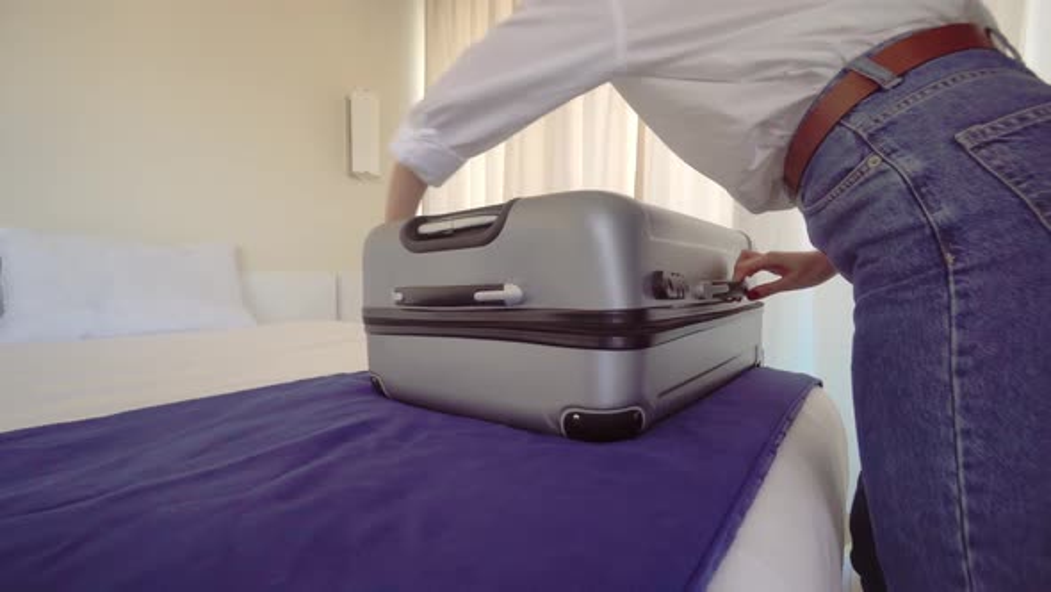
Prompt: Tell me how far into the scene the suitcase handle at (460, 295) sits, measured from the camera. In cm, please.
Response: 92.6

Prompt: What's the distance from my viewpoint to the silver suitcase at (556, 312), in cm?
Response: 84.2

Prompt: Checking: how far is the brown leather belt at (868, 86) from my camera right now, in cm?
Response: 77.4

Prompt: Estimate the actual length of the suitcase handle at (460, 295). In cm, please.
Response: 21.9

